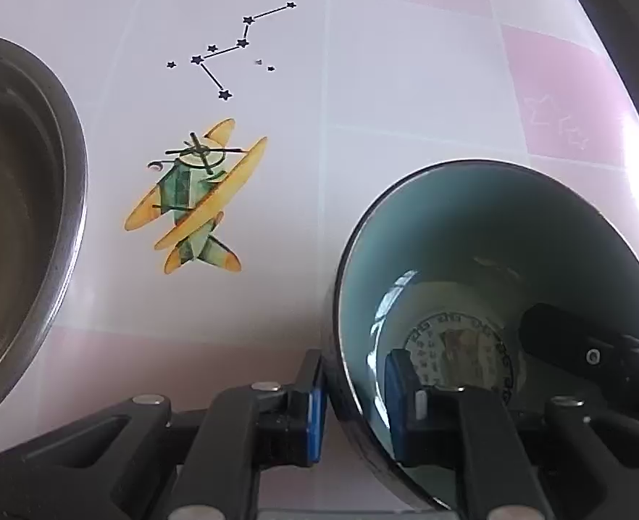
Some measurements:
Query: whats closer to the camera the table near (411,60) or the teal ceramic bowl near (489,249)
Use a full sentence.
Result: Of the two, the table near (411,60) and the teal ceramic bowl near (489,249), the one nearest the camera is the teal ceramic bowl.
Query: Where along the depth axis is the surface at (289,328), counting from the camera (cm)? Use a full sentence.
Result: In camera coordinates, the surface at (289,328) has a depth of 19.6 centimetres.
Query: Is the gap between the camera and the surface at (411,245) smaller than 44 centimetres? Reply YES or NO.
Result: YES
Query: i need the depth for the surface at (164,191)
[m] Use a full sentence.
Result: In camera coordinates, the surface at (164,191) has a depth of 0.210 metres.
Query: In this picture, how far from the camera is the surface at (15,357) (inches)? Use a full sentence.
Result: Looking through the camera, the surface at (15,357) is about 5.2 inches away.
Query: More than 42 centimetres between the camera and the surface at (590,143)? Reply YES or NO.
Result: NO
